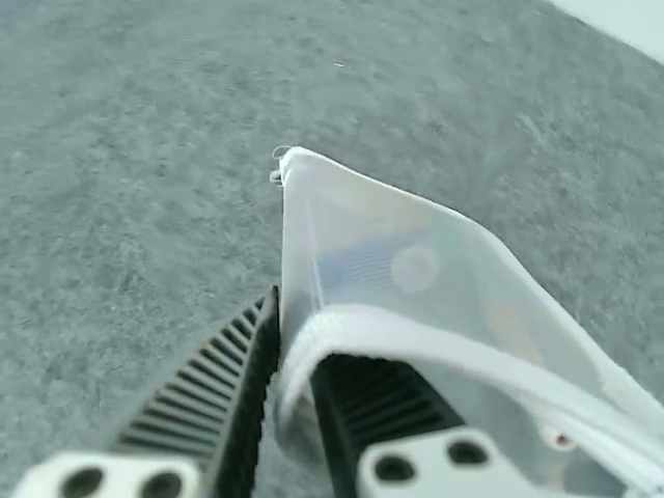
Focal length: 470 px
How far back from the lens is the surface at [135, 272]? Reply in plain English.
Seen from the camera, the surface at [135, 272] lies at a depth of 0.256 m.
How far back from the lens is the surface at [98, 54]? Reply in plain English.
Seen from the camera, the surface at [98, 54] lies at a depth of 0.287 m.
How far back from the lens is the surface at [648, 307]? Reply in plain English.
Seen from the camera, the surface at [648, 307] lies at a depth of 0.287 m.
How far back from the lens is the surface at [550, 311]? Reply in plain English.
Seen from the camera, the surface at [550, 311] lies at a depth of 0.279 m.
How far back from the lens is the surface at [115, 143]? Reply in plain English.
Seen from the camera, the surface at [115, 143] lies at a depth of 0.273 m.
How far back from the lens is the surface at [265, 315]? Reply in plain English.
Seen from the camera, the surface at [265, 315] lies at a depth of 0.119 m.
